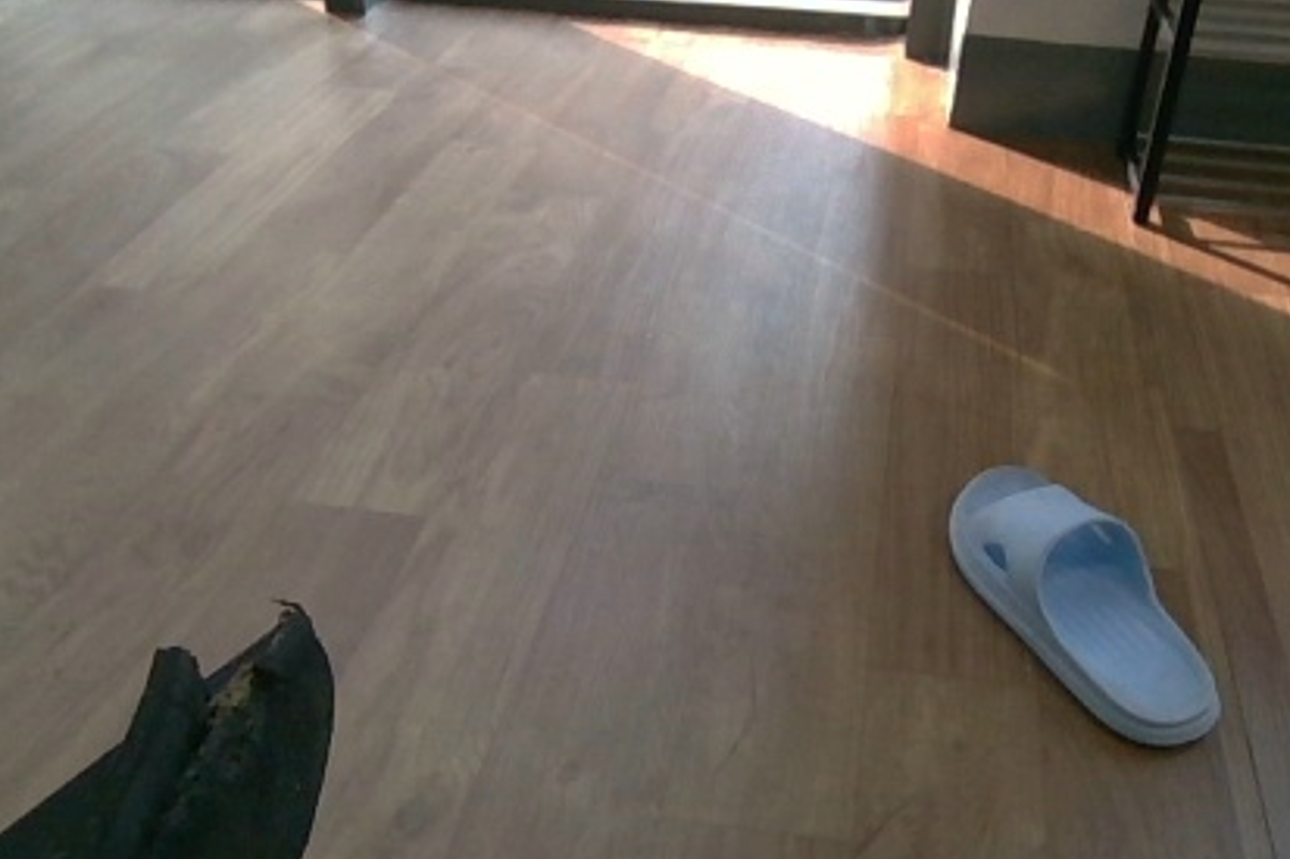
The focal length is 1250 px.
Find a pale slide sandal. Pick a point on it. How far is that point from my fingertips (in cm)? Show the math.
Where the fingertips would meet: at (824, 660), depth ~ 10.2 cm
Pale slide sandal: at (1060, 566), depth ~ 83.6 cm
Forward = object depth - fingertip depth = 83.6 - 10.2 = 73.4 cm
Right of the fingertips ~ 22.3 cm
Down from the fingertips ~ 9.2 cm
Total distance = sqrt(forward**2 + right**2 + down**2) = sqrt(73.4**2 + 22.3**2 + 9.2**2) = 77.3 cm
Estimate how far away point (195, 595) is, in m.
0.823
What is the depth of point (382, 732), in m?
0.737
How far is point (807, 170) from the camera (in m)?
1.416
